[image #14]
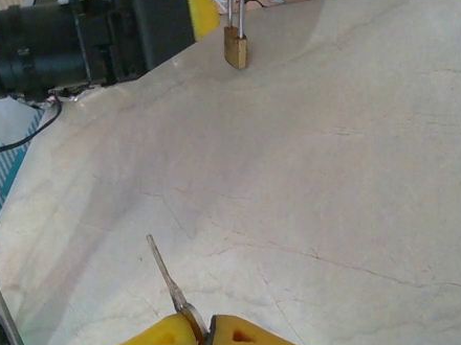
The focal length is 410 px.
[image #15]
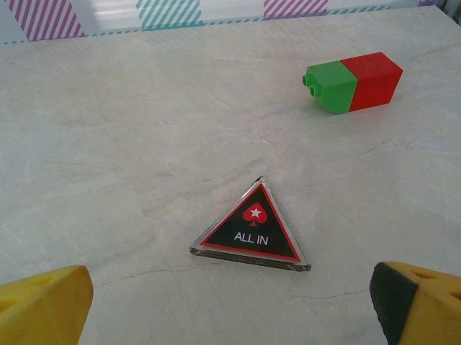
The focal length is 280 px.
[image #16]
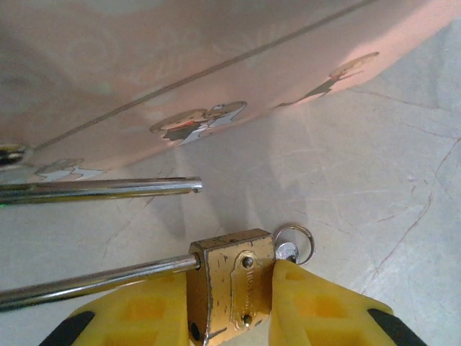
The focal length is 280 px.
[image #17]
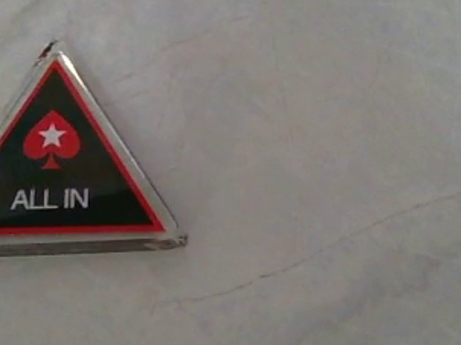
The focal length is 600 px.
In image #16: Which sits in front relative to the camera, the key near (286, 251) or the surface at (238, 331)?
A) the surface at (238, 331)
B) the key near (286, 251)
A
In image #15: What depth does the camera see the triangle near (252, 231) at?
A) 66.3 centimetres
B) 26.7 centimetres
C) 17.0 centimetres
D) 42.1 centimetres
C
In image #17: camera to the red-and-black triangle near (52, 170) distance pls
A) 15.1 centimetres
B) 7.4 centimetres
A
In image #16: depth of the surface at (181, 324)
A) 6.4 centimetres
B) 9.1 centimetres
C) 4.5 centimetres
A
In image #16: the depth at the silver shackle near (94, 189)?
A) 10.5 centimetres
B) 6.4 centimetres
B
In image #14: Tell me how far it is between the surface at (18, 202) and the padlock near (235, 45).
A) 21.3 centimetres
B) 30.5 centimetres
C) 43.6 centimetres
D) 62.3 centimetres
C
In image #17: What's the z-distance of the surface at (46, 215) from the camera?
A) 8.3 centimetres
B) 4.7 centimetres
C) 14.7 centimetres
C
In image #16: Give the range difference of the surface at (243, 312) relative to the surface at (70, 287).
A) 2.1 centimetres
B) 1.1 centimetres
A
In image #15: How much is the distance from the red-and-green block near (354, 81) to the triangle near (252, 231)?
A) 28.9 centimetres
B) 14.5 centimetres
B
